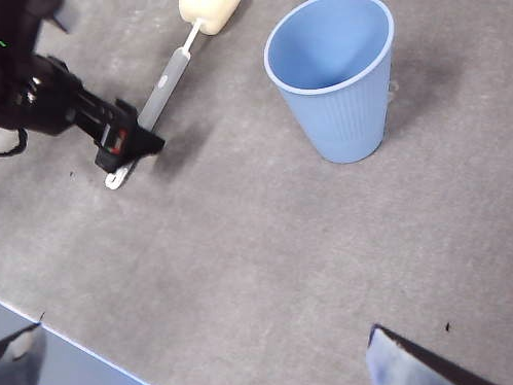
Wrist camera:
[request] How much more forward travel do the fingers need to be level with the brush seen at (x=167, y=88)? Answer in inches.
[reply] Looks like 15.4 inches.
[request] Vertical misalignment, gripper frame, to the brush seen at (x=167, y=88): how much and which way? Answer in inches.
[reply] That's 2.0 inches up, gripper frame.
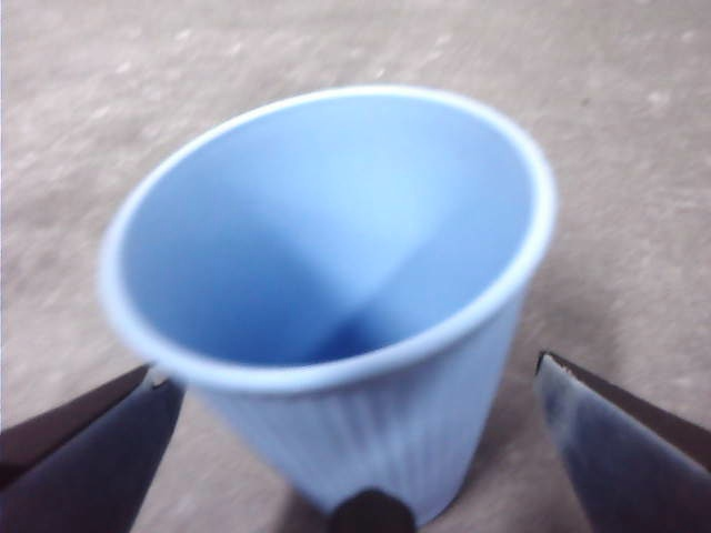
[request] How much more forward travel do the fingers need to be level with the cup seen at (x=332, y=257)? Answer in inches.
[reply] Looks like 1.0 inches.
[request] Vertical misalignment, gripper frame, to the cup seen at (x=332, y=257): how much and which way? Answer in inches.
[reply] That's 0.8 inches up, gripper frame.
